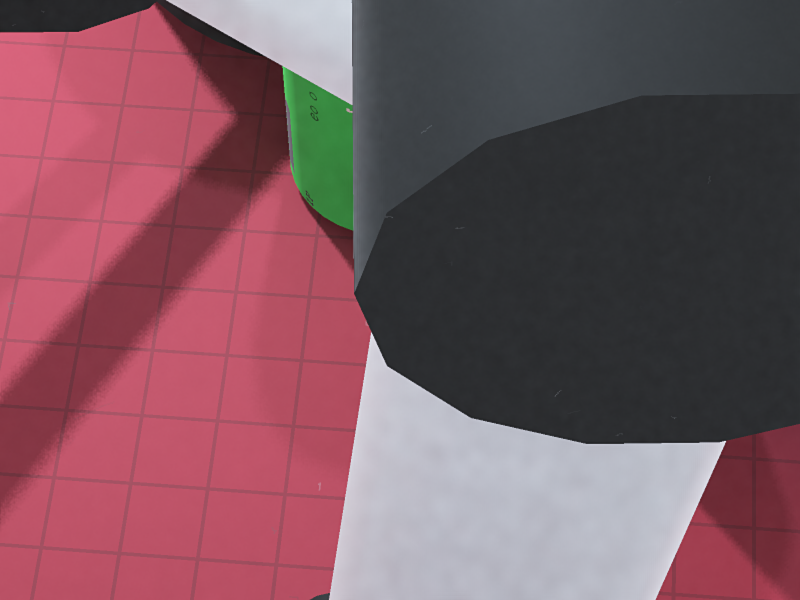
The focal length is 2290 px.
Question: How far away from the viewer does pixel (586, 328) sit?
A: 319 mm B: 503 mm
Answer: A

Question: What depth would a depth sensor at the camera report for pixel (177, 16)?
A: 977 mm B: 2355 mm C: 630 mm D: 1517 mm
Answer: A

Question: Please determine how far apart pixel (324, 111) and pixel (334, 167) are.
A: 34 mm B: 69 mm C: 143 mm
Answer: A

Question: How far into the scene is pixel (334, 167), counting from the camera?
A: 166 mm B: 290 mm C: 505 mm D: 881 mm
Answer: D

Question: Is pixel (21, 121) less than 2000 mm away from where the picture was taken?
A: No B: Yes
Answer: B

Question: Say the depth of pixel (351, 114).
A: 847 mm B: 521 mm
Answer: A

Question: Depth estimate for pixel (110, 514), please.
A: 854 mm B: 2913 mm C: 1577 mm D: 462 mm
Answer: A

Question: Can you tell if pixel (324, 111) is more than 500 mm away from the camera?
A: Yes B: No
Answer: A

